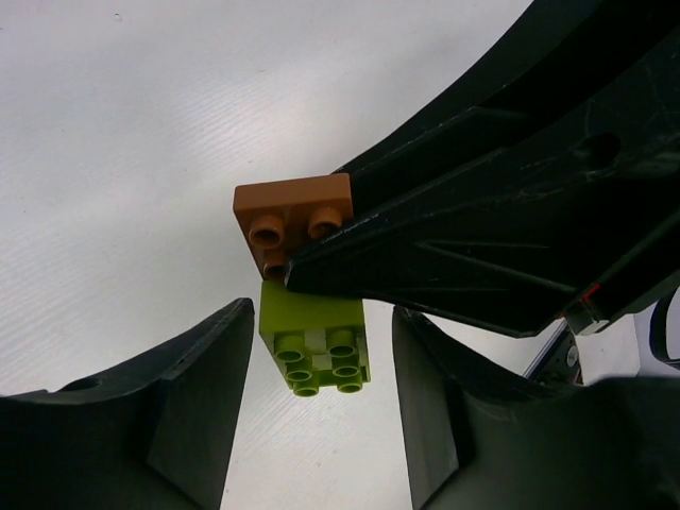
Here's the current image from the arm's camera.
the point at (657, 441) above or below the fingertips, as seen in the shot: below
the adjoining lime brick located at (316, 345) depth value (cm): 12
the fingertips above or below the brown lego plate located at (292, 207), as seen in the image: below
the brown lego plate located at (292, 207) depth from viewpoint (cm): 11
